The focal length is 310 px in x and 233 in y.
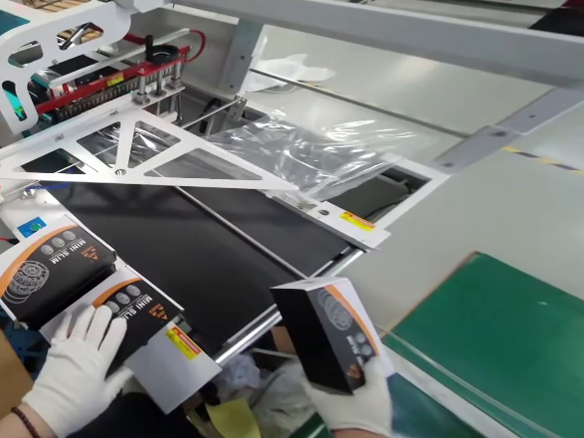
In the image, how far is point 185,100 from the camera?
4.532 feet

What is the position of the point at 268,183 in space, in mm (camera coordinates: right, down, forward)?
(-40, -110, 849)

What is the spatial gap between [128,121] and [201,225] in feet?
1.45

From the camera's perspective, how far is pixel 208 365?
65.0 cm

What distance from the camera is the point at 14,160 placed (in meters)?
0.60

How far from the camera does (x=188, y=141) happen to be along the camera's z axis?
2.712ft

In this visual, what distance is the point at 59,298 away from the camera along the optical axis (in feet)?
1.20

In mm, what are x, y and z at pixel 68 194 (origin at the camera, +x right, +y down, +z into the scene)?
(-528, -67, 710)

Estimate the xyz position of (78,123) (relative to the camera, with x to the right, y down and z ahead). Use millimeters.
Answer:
(-528, -355, 738)

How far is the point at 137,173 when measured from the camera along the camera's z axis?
2.394 ft

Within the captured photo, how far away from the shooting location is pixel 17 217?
0.63m

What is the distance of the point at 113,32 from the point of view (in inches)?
26.97

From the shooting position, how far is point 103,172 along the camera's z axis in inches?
27.14
